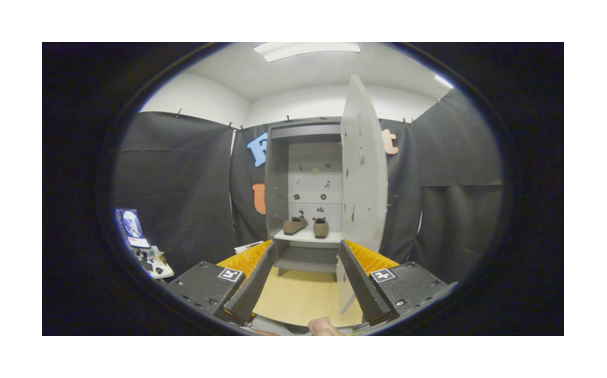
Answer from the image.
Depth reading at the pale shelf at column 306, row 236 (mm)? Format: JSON {"answer_mm": 633}
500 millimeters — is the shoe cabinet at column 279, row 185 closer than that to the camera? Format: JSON {"answer": false}
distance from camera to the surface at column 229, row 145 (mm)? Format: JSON {"answer_mm": 1089}
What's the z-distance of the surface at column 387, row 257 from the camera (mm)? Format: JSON {"answer_mm": 937}
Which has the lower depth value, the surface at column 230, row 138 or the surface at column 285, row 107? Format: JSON {"answer": "surface at column 230, row 138"}
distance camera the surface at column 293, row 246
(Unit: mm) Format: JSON {"answer_mm": 882}
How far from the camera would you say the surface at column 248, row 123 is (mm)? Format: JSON {"answer_mm": 1397}
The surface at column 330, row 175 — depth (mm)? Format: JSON {"answer_mm": 813}
